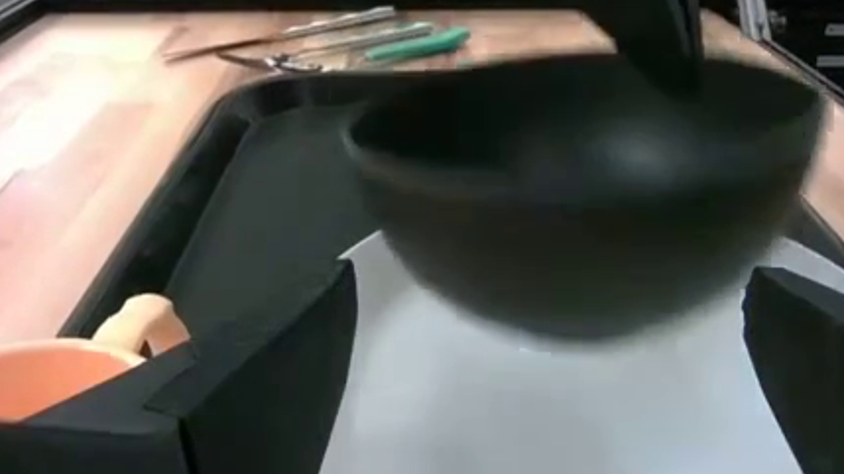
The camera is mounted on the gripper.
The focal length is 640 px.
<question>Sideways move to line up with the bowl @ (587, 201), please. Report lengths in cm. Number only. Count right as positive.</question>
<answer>1.0</answer>
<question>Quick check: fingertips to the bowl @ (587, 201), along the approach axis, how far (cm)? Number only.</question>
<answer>3.5</answer>
